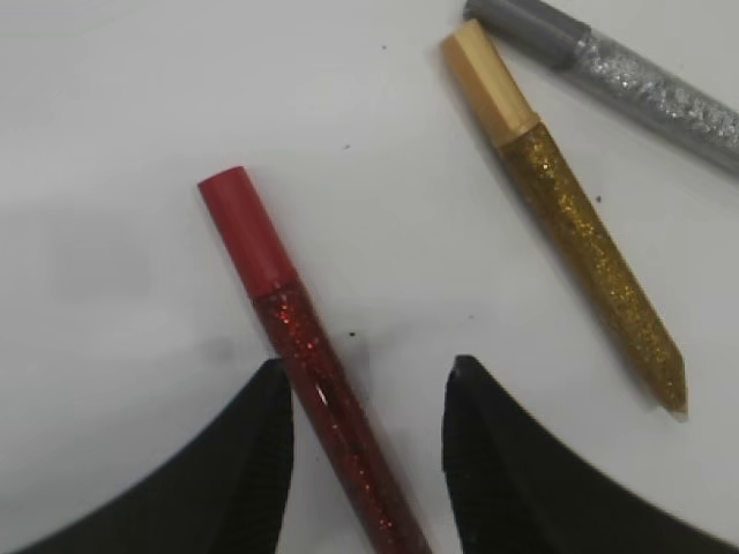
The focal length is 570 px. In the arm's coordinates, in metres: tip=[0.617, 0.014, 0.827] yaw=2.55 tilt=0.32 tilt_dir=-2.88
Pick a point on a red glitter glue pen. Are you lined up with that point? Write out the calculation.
Red glitter glue pen: pixel (306, 359)
Spot straight below the gripper: (335, 323)
Error right in the picture: about -0.010 m
Error up in the picture: about -0.005 m
Picture right, in the arm's axes = (cos(yaw), sin(yaw)) = (cos(2.55), sin(2.55)) = (-0.830, 0.558)
Picture up, in the arm's axes = (-sin(yaw), cos(yaw)) = (-0.558, -0.830)
Move = error right * picture right + error up * picture up = -0.010 * (-0.830, 0.558) + (-0.005) * (-0.558, -0.830) = (0.011, -0.001) m
New position = tip + move = (0.617, 0.014) + (0.011, -0.001) = (0.628, 0.013) m
Length of the move = sqrt(0.011^2 + (-0.001)^2) = 0.011 m
Lined up (within 0.02 m)? 0.011 < 0.02, so yes
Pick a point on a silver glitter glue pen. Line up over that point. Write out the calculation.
Silver glitter glue pen: pixel (606, 75)
Spot straight below the gripper: (335, 323)
Error right in the picture: about 0.075 m
Error up in the picture: about 0.066 m
Picture right, in the arm's axes = (cos(yaw), sin(yaw)) = (cos(2.55), sin(2.55)) = (-0.830, 0.558)
Picture up, in the arm's axes = (-sin(yaw), cos(yaw)) = (-0.558, -0.830)
Move = error right * picture right + error up * picture up = 0.075 * (-0.830, 0.558) + 0.066 * (-0.558, -0.830) = (-0.099, -0.013) m
New position = tip + move = (0.617, 0.014) + (-0.099, -0.013) = (0.518, 0.001) m
Length of the move = sqrt((-0.099)^2 + (-0.013)^2) = 0.100 m
Lined up already (within 0.02 m)? 0.100 >= 0.02, so no
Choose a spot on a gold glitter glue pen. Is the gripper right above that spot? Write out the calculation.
Gold glitter glue pen: pixel (566, 212)
Spot straight below the gripper: (335, 323)
Error right in the picture: about 0.062 m
Error up in the picture: about 0.030 m
Picture right, in the arm's axes = (cos(yaw), sin(yaw)) = (cos(2.55), sin(2.55)) = (-0.830, 0.558)
Picture up, in the arm's axes = (-sin(yaw), cos(yaw)) = (-0.558, -0.830)
Move = error right * picture right + error up * picture up = 0.062 * (-0.830, 0.558) + 0.030 * (-0.558, -0.830) = (-0.068, 0.010) m
New position = tip + move = (0.617, 0.014) + (-0.068, 0.010) = (0.549, 0.024) m
Length of the move = sqrt((-0.068)^2 + 0.010^2) = 0.069 m
Lined up (within 0.02 m)? 0.069 >= 0.02, so no
